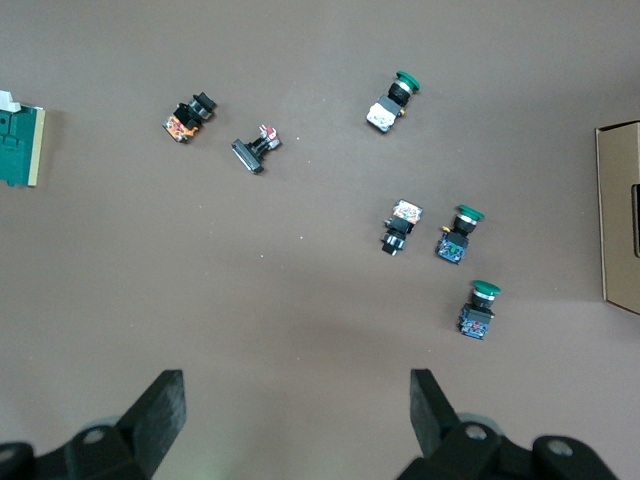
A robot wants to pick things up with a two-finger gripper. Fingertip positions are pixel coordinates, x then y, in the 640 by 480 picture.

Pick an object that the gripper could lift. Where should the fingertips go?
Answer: [[457, 301], [496, 314]]

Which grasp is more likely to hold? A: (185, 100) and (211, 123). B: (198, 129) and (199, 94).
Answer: A

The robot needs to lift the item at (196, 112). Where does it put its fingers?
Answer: [[176, 95], [213, 137]]

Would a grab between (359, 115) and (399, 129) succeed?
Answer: Yes

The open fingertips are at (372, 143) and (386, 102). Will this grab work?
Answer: No

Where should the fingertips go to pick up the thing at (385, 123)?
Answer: [[377, 92], [410, 118]]

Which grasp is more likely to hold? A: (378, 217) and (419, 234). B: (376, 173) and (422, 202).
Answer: A

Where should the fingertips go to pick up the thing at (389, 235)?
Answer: [[380, 219], [414, 236]]

